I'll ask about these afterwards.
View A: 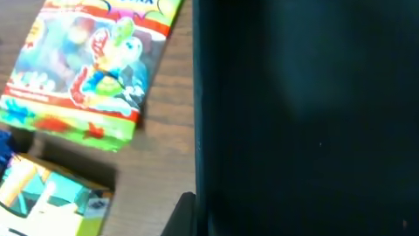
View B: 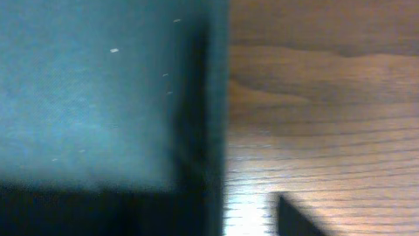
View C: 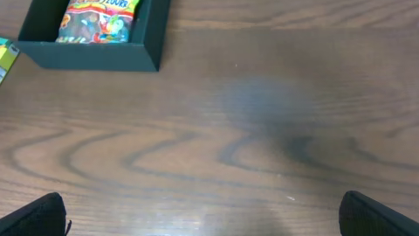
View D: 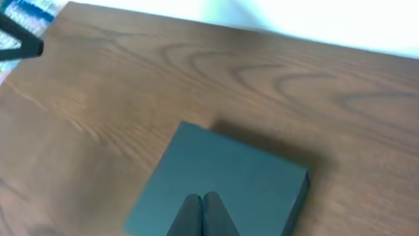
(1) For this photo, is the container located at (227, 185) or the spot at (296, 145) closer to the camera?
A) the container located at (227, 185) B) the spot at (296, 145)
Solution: A
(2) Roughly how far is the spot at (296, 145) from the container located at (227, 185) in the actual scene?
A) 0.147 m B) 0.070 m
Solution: A
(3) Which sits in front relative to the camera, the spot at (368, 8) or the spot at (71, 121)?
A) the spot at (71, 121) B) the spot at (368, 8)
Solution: B
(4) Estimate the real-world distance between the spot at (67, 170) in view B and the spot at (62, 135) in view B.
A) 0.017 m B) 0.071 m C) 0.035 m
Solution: A
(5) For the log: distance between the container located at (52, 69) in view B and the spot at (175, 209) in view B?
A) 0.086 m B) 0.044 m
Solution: A
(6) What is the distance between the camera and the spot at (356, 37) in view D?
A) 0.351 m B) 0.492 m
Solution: B
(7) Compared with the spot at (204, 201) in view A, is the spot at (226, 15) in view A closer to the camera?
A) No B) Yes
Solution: A
